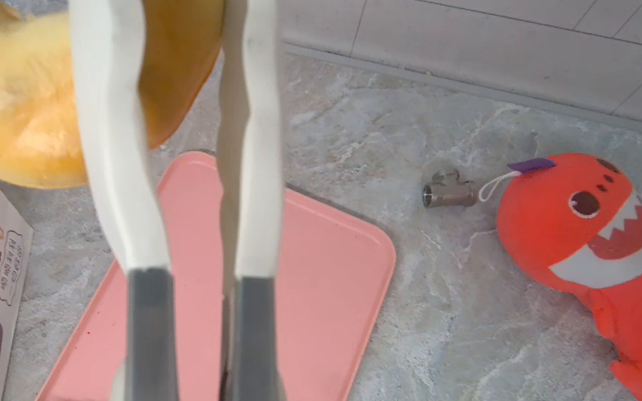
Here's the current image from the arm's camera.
**please estimate depth for the red fish toy at pixel 598,274
A rough figure will do.**
18 in.

**Of the two, the small metal fitting at pixel 447,189 and pixel 51,317, which one is farther back?**
The small metal fitting at pixel 447,189.

**quick q: pixel 408,249 under 40 in from the cam?**
Yes.

**Would pixel 14,113 be farther from the viewpoint than pixel 419,196?**
No.

**Check whether the distance from the camera to pixel 598,42 exceeds 11 in.**
Yes.

